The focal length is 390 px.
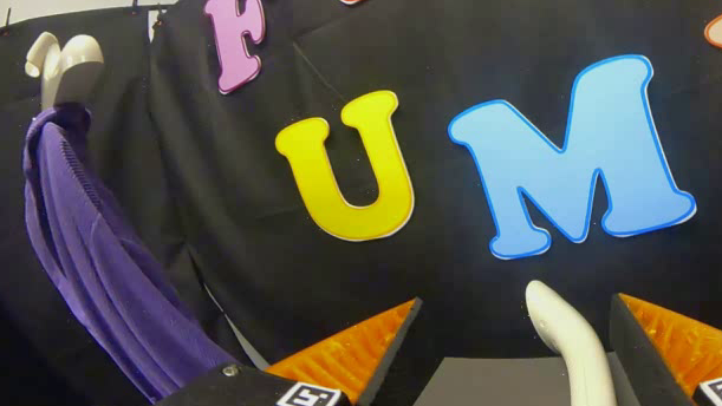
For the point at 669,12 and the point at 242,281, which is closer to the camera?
the point at 669,12

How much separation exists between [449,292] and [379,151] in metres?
0.331

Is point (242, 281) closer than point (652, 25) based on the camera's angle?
No

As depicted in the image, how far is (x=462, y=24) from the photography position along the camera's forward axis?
57.2cm

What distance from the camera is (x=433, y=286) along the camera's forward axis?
0.732 metres

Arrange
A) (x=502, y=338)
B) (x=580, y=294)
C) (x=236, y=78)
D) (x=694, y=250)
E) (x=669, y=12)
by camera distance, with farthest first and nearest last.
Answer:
1. (x=236, y=78)
2. (x=502, y=338)
3. (x=580, y=294)
4. (x=694, y=250)
5. (x=669, y=12)

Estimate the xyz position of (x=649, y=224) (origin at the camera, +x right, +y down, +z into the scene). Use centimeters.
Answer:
(42.4, 5.7, 46.9)

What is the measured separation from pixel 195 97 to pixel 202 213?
0.350 metres

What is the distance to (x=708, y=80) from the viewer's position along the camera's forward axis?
0.350m

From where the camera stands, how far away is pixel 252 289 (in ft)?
3.217

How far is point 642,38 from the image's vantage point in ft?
1.296

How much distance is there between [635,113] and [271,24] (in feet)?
2.640

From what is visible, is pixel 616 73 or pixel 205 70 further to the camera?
pixel 205 70

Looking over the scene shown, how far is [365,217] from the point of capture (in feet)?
2.540

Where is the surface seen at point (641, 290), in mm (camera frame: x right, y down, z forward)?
(432, 191, 502)

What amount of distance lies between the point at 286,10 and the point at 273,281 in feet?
2.366

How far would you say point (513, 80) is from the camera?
1.791 feet

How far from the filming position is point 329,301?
2.872 feet

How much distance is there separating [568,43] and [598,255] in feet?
1.305

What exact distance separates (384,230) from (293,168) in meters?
0.260

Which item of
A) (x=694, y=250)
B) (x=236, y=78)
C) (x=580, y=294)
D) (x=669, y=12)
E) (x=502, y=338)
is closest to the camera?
(x=669, y=12)

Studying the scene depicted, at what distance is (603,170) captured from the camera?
1.619ft

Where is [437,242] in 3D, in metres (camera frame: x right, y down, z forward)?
(0.137, 0.084, 0.701)
